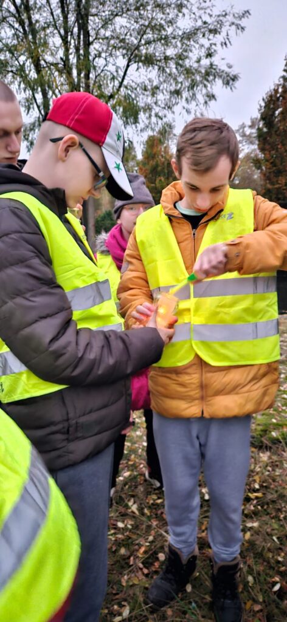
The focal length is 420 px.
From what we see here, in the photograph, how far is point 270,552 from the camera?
7.86ft

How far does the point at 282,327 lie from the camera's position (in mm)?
7250

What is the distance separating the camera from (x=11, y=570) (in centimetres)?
53

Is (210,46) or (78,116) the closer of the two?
(78,116)

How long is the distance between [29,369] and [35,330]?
135 millimetres

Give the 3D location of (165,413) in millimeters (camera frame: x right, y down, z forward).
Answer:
(99, 459, 1884)

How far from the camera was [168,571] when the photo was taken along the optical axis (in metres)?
2.15

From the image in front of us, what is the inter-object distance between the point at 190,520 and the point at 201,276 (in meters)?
1.21

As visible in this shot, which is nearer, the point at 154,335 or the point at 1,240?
the point at 1,240

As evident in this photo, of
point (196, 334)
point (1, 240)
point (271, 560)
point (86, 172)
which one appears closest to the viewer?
point (1, 240)

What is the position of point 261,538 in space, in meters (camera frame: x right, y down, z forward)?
(0.70, 1.34, 2.49)

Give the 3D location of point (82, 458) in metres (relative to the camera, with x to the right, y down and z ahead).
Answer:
(-0.19, 0.47, 1.34)

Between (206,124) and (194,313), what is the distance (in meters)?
0.75

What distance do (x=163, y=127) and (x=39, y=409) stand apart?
416 inches

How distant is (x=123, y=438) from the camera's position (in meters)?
3.01

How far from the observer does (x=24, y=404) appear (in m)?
1.29

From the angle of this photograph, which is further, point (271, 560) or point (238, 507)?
point (271, 560)

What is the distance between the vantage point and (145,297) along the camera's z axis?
1.96 metres

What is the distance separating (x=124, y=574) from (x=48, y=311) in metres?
1.93

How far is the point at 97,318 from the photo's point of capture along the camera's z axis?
1416 mm

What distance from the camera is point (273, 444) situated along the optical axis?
347 cm

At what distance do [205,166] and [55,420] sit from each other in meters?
1.05

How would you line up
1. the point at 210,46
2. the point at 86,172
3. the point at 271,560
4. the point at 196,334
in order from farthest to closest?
the point at 210,46, the point at 271,560, the point at 196,334, the point at 86,172
